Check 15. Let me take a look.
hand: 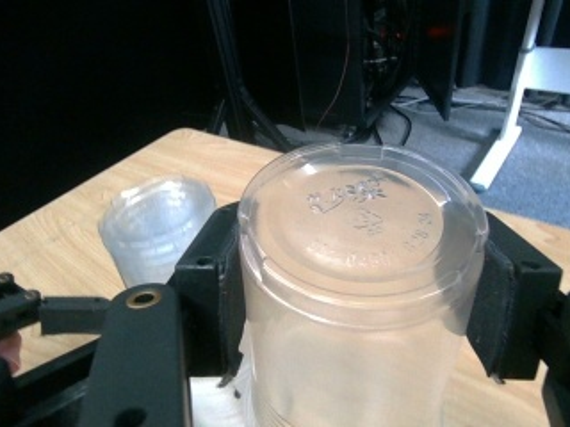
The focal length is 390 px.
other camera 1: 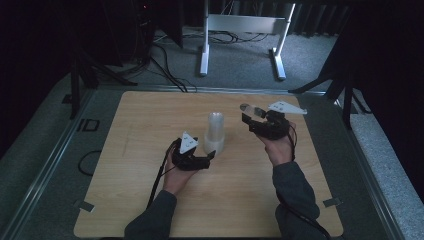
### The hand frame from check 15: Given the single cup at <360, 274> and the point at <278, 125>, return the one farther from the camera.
point at <278, 125>

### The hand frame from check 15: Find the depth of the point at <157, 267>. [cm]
16.3

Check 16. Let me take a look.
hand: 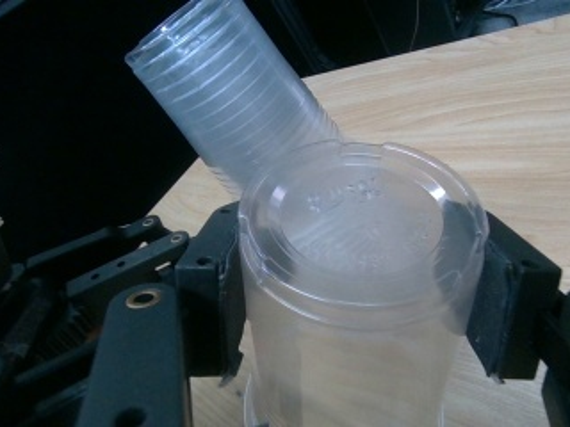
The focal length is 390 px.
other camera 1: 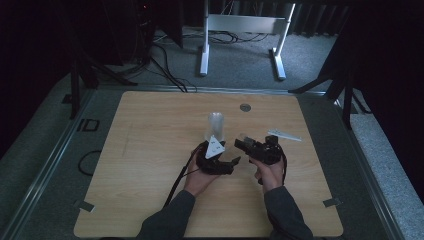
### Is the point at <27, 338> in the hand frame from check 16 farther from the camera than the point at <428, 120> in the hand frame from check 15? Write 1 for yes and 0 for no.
0

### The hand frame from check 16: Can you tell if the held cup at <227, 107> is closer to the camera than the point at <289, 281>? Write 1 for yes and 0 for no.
0

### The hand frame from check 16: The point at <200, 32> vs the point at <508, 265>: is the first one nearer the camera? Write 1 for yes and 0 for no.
0

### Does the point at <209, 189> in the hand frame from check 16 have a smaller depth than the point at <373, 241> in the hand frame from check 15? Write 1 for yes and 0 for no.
0

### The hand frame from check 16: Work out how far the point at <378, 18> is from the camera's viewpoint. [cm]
139.9

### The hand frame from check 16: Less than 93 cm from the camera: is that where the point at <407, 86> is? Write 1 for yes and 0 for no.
1

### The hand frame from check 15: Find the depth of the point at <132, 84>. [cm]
132.6

